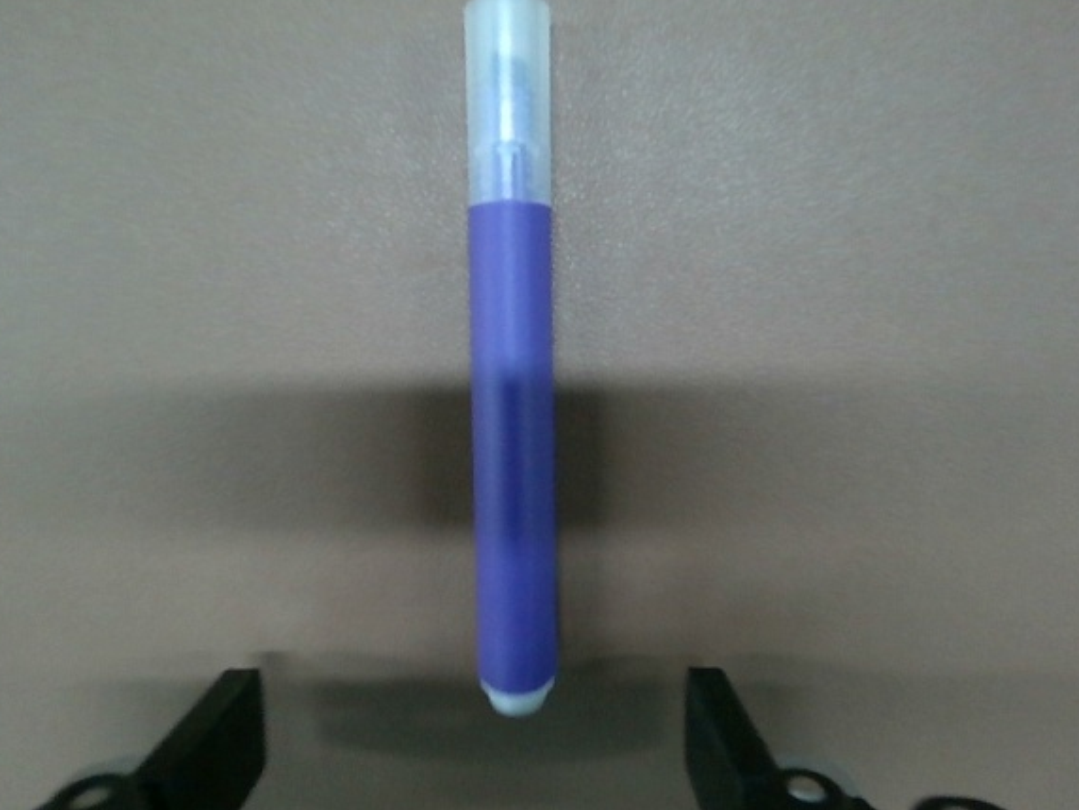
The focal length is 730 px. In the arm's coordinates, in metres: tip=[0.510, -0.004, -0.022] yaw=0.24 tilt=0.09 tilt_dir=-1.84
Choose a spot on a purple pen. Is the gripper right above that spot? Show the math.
Purple pen: at (515, 459)
Spot straight below the gripper: (474, 687)
Error right in the image ≈ 0.011 m
Error up in the image ≈ 0.059 m
Image right, in the arm's axes = (cos(yaw), sin(yaw)) = (cos(0.24), sin(0.24)) = (0.971, 0.238)
Image up, in the arm's axes = (-sin(yaw), cos(yaw)) = (-0.238, 0.971)
Move = error right · image right + error up · image up = 0.011 · (0.971, 0.238) + 0.059 · (-0.238, 0.971) = (-0.003, 0.060) m
New position = tip + move = (0.510, -0.004) + (-0.003, 0.060) = (0.507, 0.056) m
Distance to move = √((-0.003)² + 0.060²) = 0.060 m
Lined up (within 0.02 m)? 0.060 ≥ 0.02, so no
